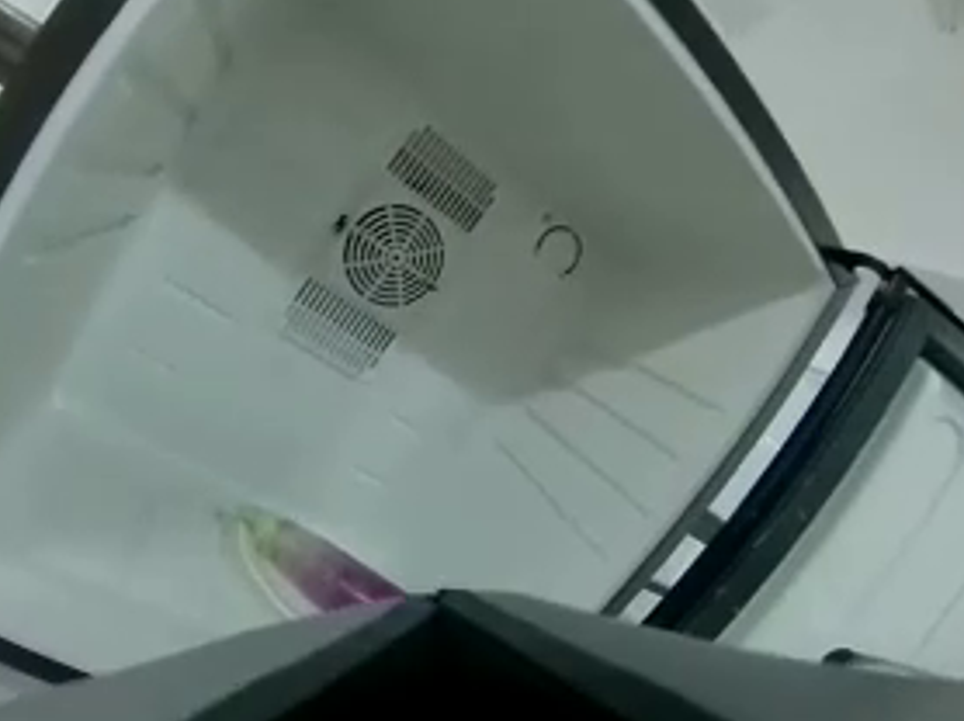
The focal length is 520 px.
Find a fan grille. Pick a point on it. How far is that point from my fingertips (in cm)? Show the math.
Where the fingertips would meet: pixel (448, 589), depth ≈ 11.0 cm
Fan grille: pixel (393, 244), depth ≈ 41.0 cm
Ahead = object depth - fingertip depth = 41.0 - 11.0 = 30.0 cm
Right of the fingertips ≈ -2.3 cm
Down from the fingertips ≈ -13.7 cm
Distance = sqrt(ahead^2 + right^2 + down^2) = sqrt(30.0^2 + (-2.3)^2 + (-13.7)^2) = 33.1 cm
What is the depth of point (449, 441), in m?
0.485
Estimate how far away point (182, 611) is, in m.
0.281
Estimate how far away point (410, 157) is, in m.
0.390
